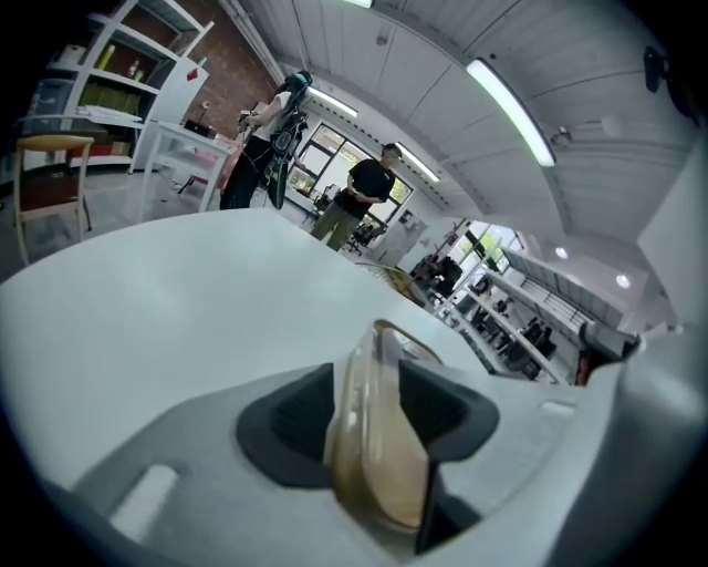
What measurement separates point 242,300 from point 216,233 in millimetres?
133

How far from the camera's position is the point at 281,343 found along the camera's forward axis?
0.148 meters

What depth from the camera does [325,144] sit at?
3861 mm

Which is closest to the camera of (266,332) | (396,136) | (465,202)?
(266,332)

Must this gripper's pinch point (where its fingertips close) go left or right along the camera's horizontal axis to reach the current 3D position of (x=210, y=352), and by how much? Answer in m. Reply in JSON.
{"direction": "left", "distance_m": 0.123}

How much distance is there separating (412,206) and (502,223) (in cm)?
257.9

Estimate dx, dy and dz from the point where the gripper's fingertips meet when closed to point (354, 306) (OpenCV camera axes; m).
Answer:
(-0.017, -0.012, 0.176)

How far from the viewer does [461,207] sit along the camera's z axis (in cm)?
412.6

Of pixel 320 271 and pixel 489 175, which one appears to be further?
pixel 489 175

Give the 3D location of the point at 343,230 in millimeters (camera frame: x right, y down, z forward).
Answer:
(-212, -662, 2078)

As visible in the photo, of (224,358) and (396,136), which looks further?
(396,136)

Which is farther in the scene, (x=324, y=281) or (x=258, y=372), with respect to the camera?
(x=324, y=281)

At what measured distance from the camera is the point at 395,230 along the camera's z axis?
4502 millimetres

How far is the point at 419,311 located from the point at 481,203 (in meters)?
4.123

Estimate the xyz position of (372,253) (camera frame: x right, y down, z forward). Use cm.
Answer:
(35.3, -85.0, 475.1)

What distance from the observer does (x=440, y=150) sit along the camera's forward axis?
2.549 meters

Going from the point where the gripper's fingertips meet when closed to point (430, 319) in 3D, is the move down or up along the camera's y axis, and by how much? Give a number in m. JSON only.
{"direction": "down", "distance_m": 0.063}

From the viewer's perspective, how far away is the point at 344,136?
3.782m

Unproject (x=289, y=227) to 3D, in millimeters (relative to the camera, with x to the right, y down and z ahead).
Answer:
(-172, -134, 377)

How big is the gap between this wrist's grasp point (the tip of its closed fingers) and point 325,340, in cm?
9.1

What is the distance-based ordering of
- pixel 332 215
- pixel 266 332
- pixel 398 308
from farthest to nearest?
pixel 332 215, pixel 398 308, pixel 266 332

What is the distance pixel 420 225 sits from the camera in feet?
14.548

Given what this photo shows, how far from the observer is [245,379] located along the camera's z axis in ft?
0.334

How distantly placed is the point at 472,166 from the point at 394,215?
2698 mm

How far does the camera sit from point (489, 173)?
7.094 feet

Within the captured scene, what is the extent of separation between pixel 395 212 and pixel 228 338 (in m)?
5.346

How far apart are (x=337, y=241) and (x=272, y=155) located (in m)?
1.253
